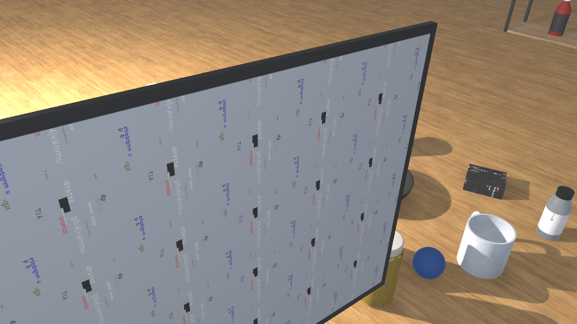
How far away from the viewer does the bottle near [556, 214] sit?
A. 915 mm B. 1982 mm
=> A. 915 mm
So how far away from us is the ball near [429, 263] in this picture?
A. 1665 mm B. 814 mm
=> B. 814 mm
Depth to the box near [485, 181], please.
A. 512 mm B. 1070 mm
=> B. 1070 mm
